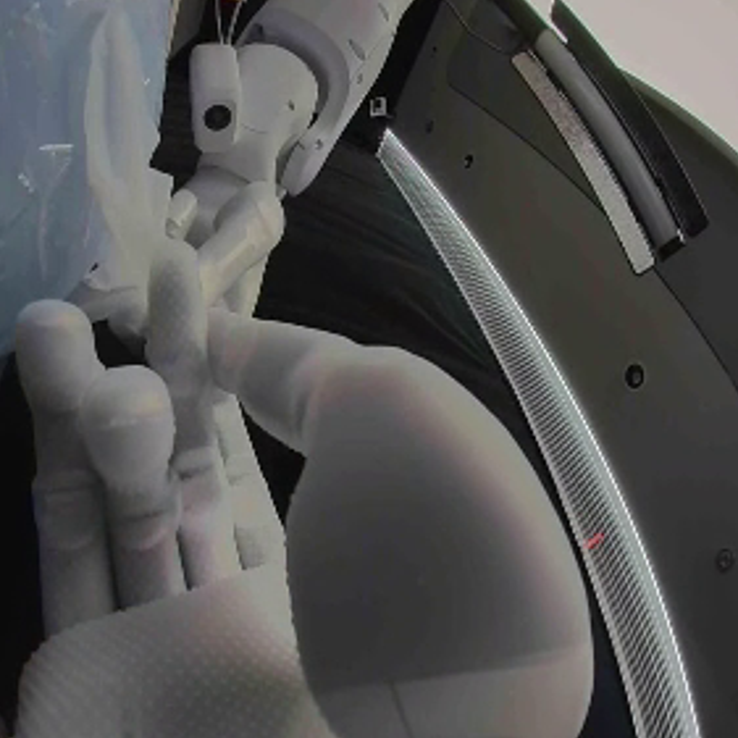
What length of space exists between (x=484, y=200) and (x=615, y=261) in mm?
778

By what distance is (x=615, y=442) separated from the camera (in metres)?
1.233

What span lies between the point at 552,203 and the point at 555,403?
0.735 m

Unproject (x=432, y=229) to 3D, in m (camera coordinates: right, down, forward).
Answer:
(0.398, -0.685, 2.142)

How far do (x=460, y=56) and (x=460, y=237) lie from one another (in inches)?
41.25

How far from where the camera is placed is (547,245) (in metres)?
1.541

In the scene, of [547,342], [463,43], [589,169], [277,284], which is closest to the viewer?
[589,169]

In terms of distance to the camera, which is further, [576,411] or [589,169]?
[576,411]

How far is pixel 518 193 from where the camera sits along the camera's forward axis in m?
1.673

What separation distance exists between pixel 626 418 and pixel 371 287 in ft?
3.597

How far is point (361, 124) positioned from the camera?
253.3 centimetres

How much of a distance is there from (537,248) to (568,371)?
0.488 m

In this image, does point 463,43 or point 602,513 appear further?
point 463,43

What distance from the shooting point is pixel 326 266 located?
4.281 feet

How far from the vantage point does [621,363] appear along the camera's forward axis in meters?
1.243

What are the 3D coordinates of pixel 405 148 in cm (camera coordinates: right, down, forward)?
(29.4, -127.1, 241.2)

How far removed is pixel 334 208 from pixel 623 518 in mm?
1632

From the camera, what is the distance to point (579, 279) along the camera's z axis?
4.631 feet

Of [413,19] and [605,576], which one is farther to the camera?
[413,19]

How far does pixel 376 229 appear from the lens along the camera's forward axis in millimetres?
1759

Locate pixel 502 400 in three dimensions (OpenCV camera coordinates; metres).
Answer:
(0.609, 0.106, 1.564)

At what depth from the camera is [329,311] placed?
1.164 m

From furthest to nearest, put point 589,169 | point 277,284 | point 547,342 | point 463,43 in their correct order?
point 463,43, point 547,342, point 277,284, point 589,169
